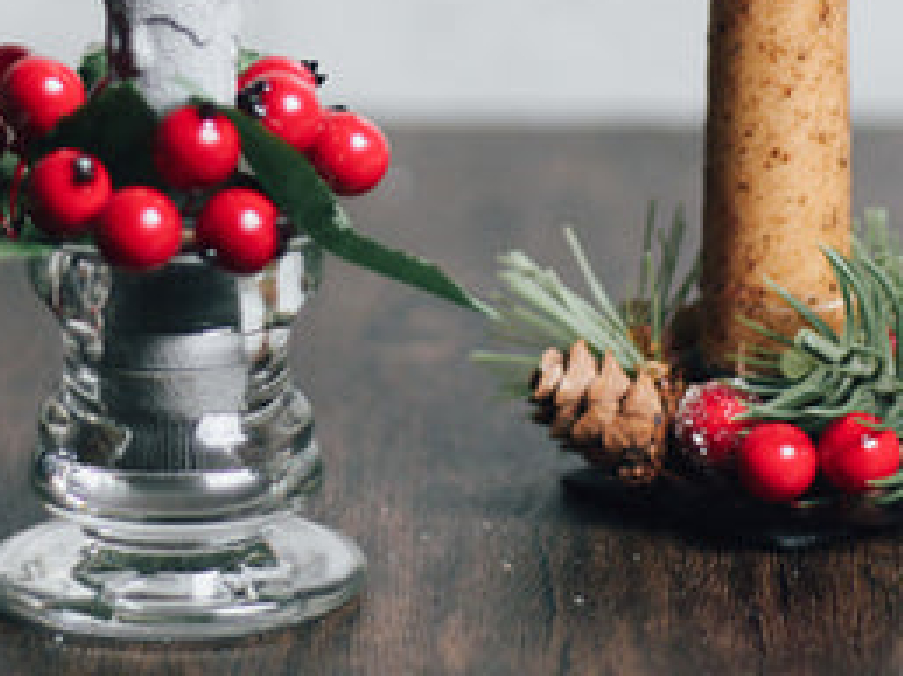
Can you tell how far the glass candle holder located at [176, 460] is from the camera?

Approx. 61.4 cm

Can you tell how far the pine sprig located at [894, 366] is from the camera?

Approx. 65.9 cm

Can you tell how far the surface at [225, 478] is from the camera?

Approx. 61.4 cm

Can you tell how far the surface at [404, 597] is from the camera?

Approx. 63.4 cm

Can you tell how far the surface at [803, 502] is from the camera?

Approx. 65.0 cm

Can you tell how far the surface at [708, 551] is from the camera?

Approx. 65.3 cm

